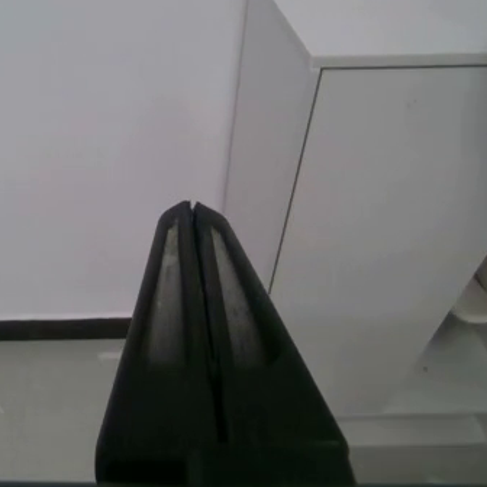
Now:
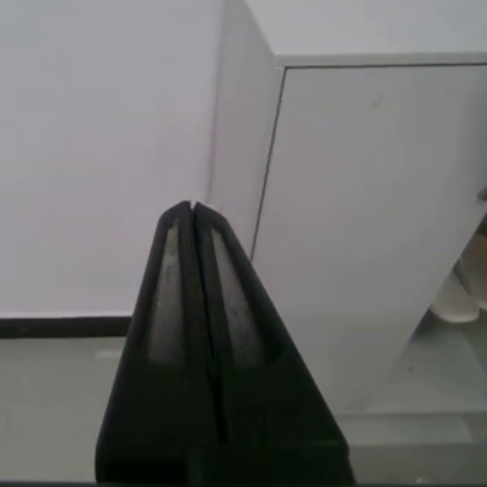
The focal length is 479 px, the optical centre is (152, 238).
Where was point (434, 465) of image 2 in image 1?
[448, 466]
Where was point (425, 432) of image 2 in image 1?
[439, 433]
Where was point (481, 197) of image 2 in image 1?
out of view
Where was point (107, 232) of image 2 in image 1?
[121, 233]
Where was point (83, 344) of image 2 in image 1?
[94, 345]
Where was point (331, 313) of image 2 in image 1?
[353, 315]
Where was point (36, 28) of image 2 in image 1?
[54, 28]
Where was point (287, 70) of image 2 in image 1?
[323, 71]
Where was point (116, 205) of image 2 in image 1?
[130, 206]
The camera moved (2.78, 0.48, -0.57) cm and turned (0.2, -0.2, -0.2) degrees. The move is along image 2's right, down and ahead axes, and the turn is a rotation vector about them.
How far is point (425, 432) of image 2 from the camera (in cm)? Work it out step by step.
Match in image 1: (439, 433)
Lens distortion: small
Without the rotation = (439, 433) rotated by (-0.2, 0.2, 0.2) degrees = (441, 436)
Disparity in x = 441 - 425 = 16 px
Pixels from centre = 441 - 152 = 289 px
Depth = (focal length * move right - pixels from centre * move ahead) / disparity = (479 * 2.78 - 289 * (-0.57)) / 16 = (1331.62 - (-164.73)) / 16 = 1496.35 / 16 = 93.5 cm
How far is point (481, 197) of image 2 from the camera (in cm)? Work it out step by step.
Match in image 1: out of view, so can't triangulate
Estimated depth ~ 47.8 cm
